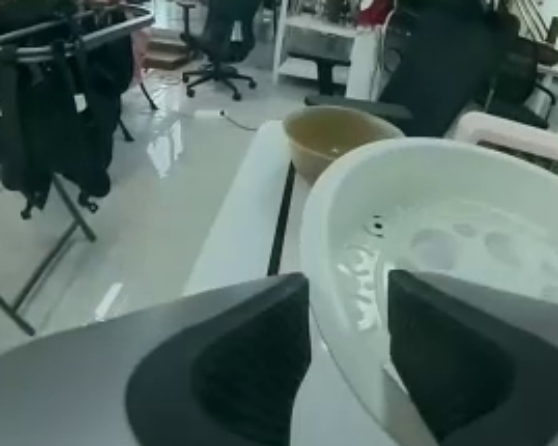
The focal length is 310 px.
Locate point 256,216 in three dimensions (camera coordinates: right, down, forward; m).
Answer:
(-0.018, -0.005, 0.253)

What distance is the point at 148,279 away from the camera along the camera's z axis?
4.020ft

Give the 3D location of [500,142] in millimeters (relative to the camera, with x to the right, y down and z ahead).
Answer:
(213, -68, 247)

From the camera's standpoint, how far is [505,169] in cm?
17.2

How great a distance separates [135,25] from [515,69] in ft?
8.259

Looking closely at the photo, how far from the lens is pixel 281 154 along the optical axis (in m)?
0.319

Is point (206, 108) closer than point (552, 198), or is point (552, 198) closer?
point (552, 198)

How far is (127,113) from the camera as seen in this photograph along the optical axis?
2.047m

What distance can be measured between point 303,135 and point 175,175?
147.6 centimetres

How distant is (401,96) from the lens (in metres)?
0.960

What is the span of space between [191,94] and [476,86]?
7.205ft

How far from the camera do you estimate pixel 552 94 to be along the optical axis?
156.2cm

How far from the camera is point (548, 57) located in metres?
2.123

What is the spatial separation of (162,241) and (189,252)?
0.414ft

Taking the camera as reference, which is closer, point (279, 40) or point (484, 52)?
point (484, 52)

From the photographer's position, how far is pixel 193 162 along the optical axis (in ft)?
5.735

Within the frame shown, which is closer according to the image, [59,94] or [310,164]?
[310,164]
